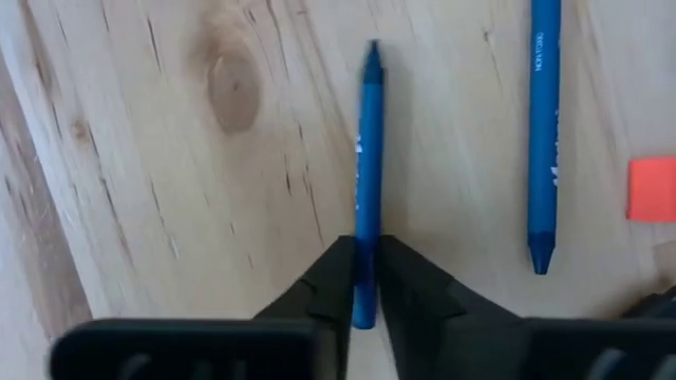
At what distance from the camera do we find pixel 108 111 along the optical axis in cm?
10.5

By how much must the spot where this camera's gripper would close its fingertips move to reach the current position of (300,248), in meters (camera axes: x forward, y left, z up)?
(-0.002, 0.023, 0.002)

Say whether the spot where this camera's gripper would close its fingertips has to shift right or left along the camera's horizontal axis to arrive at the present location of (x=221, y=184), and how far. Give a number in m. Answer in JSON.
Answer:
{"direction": "left", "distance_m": 0.047}

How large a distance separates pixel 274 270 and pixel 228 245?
16mm

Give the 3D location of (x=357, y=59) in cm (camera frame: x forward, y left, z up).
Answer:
(10.5, -0.5, 4.1)

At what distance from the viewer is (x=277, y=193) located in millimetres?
106

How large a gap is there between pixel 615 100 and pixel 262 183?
113mm

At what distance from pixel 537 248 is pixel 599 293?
29mm

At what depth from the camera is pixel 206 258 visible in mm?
107

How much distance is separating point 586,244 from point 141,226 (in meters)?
0.141

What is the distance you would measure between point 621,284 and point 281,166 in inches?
4.50

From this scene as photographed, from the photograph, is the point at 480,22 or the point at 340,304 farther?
the point at 480,22

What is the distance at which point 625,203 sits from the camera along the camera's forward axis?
4.20 inches

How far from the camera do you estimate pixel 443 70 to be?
4.13 inches

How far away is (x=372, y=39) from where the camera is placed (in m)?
0.104

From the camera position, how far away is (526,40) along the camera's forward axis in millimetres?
105

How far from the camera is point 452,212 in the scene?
0.351 ft

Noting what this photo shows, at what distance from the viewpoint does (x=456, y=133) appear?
0.347ft

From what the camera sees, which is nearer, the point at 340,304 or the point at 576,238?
the point at 340,304

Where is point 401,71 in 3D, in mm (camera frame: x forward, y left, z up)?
(105, -19, 37)

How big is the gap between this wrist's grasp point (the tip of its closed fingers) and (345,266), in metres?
0.029

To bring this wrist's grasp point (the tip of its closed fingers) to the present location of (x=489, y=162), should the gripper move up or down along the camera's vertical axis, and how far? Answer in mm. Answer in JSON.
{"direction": "up", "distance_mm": 29}

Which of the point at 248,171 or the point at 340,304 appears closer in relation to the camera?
the point at 340,304

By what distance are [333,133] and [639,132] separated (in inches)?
3.78

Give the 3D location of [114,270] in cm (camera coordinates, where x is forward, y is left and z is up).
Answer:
(10.7, 7.1, -2.5)
